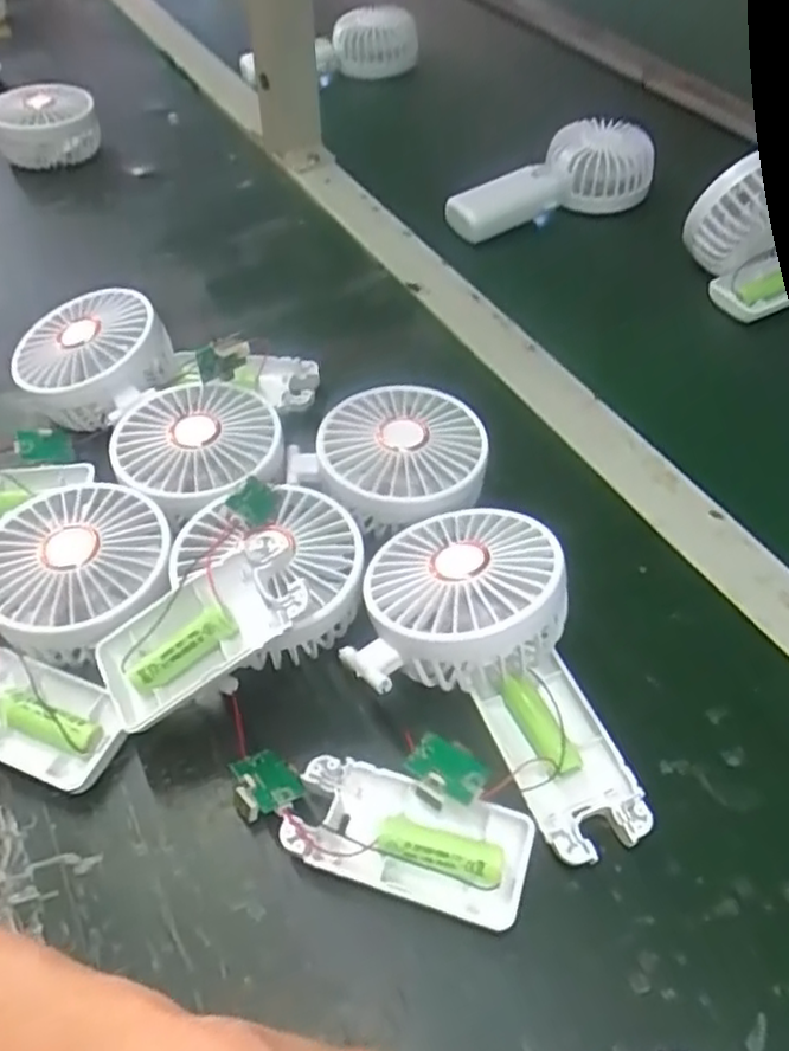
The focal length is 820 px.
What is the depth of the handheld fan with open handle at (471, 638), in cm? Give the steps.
Opposite edges: (367, 568), (653, 826)
Real span ≈ 16.3 cm
Span in pixels = √((653 - 367)² + (826 - 568)²) = 385 px
Distance = focal length · real span / span in pixels = 820 · 16.3 / 385 = 34.7 cm
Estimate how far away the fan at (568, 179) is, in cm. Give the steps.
Opposite edges: (447, 200), (654, 155)
Real span ≈ 17.0 cm
Span in pixels = √((654 - 447)² + (200 - 155)²) = 212 px
Distance = focal length · real span / span in pixels = 820 · 17.0 / 212 = 65.8 cm
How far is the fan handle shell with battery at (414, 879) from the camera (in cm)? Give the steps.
Opposite edges: (283, 811), (522, 890)
Real span ≈ 9.9 cm
Span in pixels = √((522 - 283)² + (890 - 811)²) = 252 px
Distance = focal length · real span / span in pixels = 820 · 9.9 / 252 = 32.2 cm
